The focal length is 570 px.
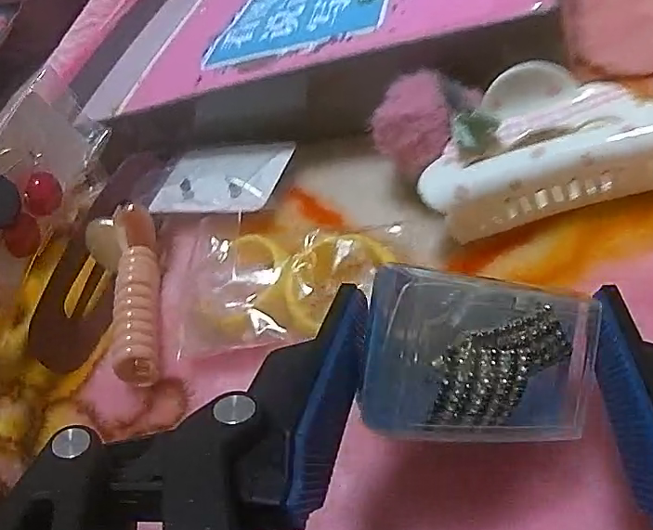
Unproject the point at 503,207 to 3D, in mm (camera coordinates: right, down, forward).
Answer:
(51, -16, 159)

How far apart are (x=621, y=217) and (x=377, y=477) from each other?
10.1 cm

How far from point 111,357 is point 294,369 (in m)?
0.122

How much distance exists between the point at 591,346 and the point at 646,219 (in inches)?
2.55

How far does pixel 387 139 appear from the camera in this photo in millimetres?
182

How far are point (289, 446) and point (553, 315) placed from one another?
0.055m

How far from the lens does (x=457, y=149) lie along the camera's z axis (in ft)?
0.537

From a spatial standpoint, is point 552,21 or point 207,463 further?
point 552,21

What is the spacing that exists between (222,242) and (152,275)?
38mm

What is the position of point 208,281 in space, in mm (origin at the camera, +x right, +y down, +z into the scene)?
(-42, 7, 199)

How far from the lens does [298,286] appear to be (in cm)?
17.7

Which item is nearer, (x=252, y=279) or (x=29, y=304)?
(x=252, y=279)

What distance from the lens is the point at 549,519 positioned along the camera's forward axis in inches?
4.68

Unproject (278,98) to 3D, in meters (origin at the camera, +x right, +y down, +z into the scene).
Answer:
(-0.021, -0.064, 0.219)

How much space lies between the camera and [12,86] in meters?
0.612

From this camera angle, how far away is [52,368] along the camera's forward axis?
0.227 metres

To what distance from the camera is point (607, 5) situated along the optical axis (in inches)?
8.22

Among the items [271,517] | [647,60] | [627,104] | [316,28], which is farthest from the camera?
[316,28]

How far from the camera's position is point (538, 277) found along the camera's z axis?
0.154 m

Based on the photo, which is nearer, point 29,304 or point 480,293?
point 480,293

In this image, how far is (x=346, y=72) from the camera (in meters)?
0.198

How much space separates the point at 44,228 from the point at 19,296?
0.277 ft

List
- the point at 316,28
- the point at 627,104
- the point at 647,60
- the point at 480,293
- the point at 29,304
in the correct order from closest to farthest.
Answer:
the point at 480,293 < the point at 627,104 < the point at 647,60 < the point at 29,304 < the point at 316,28
